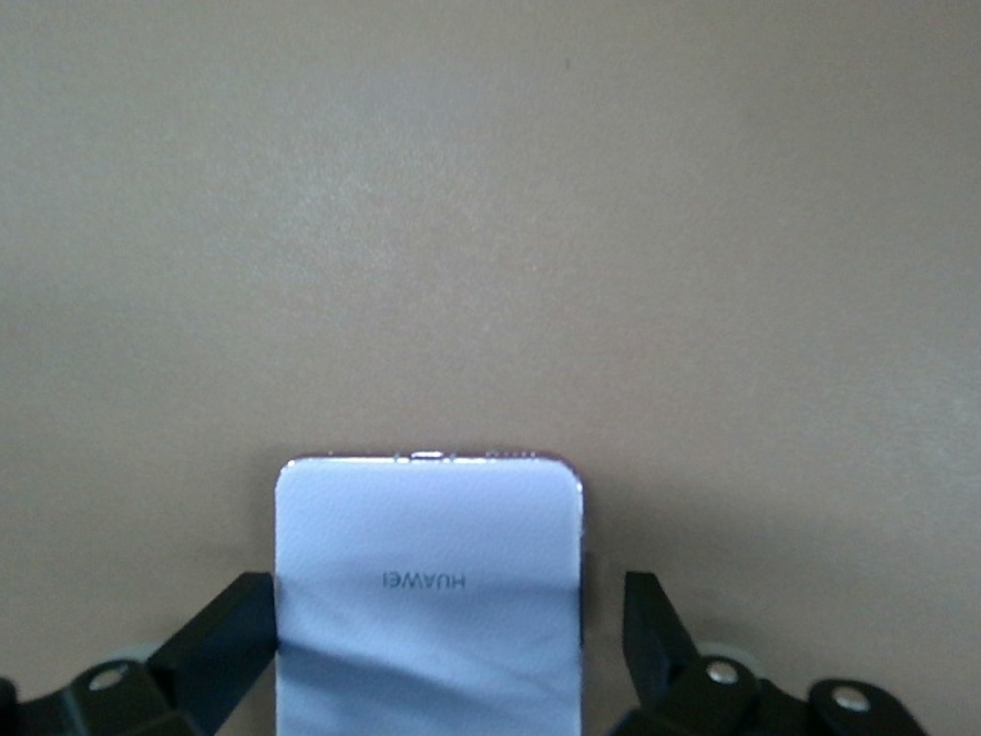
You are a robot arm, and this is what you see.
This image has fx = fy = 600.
Question: tool tip to the pale lilac-white phone at (429, 591), distance please
No need to be exact.
Answer: 2 cm.

